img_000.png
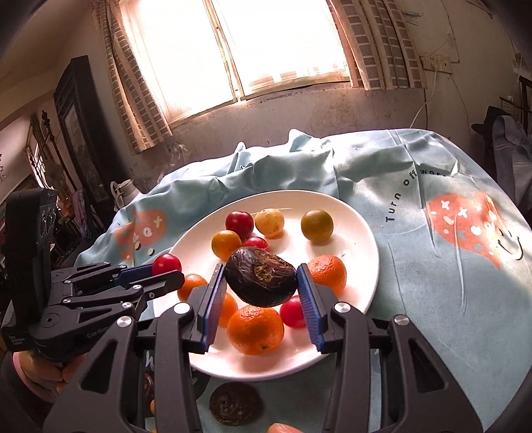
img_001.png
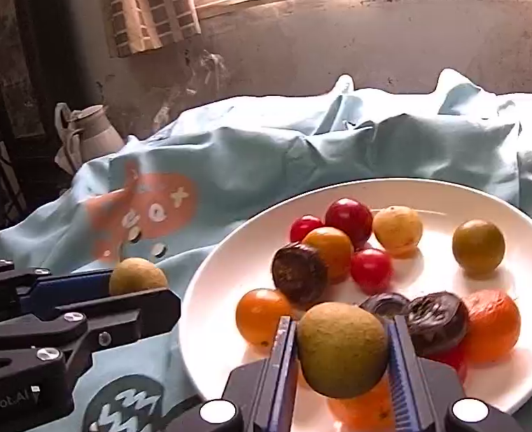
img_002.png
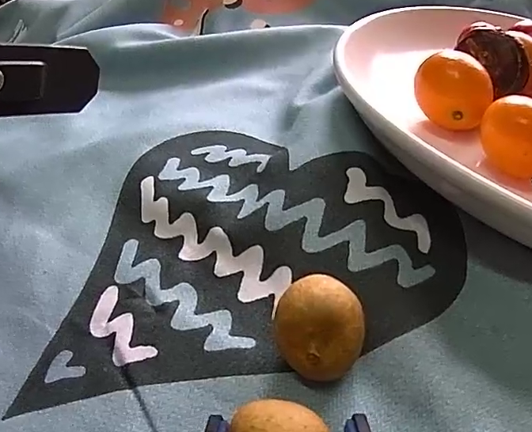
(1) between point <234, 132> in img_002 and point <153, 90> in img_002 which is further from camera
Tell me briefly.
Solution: Point <153, 90> in img_002 is the more distant one.
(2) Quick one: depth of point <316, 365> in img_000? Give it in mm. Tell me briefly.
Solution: It's about 129mm away.
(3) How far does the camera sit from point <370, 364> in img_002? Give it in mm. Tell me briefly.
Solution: 133mm from the camera.
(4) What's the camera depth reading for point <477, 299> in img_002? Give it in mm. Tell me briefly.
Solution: About 149mm.
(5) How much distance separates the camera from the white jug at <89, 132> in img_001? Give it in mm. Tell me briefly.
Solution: Estimated at 1037mm.
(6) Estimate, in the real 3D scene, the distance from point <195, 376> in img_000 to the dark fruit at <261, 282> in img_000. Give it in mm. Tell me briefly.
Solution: ~136mm
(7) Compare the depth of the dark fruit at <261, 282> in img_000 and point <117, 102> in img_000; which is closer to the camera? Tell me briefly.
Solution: I'd say the dark fruit at <261, 282> in img_000.
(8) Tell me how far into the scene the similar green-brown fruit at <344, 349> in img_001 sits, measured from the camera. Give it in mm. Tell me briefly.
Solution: Its depth is about 107mm.
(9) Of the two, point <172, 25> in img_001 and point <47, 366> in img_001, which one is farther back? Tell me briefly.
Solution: The farther one is point <172, 25> in img_001.
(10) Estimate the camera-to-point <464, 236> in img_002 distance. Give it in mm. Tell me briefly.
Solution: Its depth is about 169mm.
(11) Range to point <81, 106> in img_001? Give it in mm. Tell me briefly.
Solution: Close to 1588mm.
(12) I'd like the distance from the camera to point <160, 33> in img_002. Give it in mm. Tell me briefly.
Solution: Somewhere near 307mm.
